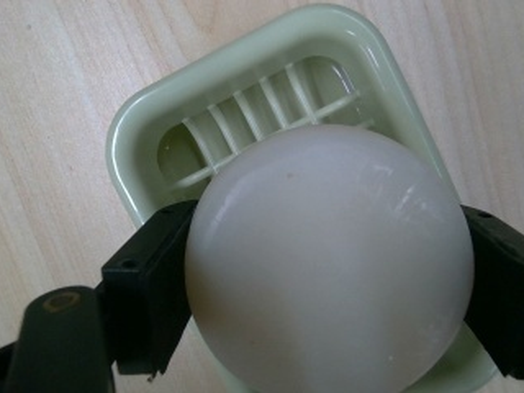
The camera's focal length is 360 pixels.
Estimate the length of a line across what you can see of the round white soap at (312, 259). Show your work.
Real span ≈ 6.2 cm
Edge pixels: (187, 259), (472, 259)
Apparent span = 472 − 187 = 285 px
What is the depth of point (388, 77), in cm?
9.3
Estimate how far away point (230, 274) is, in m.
0.074
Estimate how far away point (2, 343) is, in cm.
13.9
